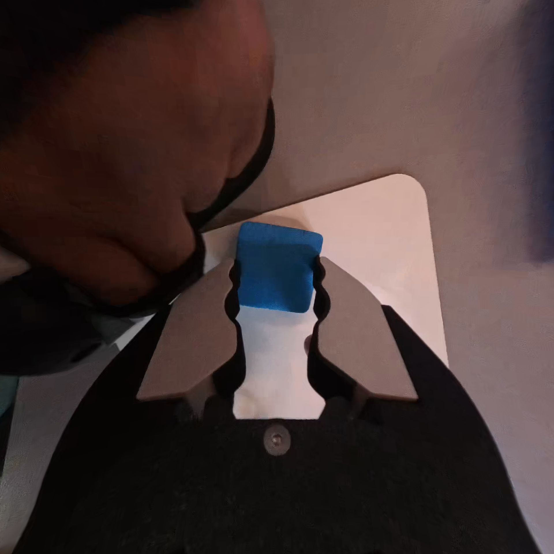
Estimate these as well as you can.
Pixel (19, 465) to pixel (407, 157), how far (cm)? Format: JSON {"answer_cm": 36}
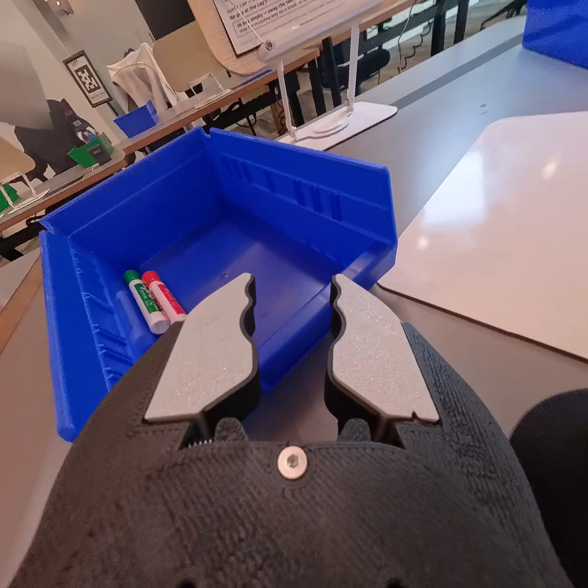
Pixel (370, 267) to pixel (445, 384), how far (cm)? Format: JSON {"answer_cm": 11}
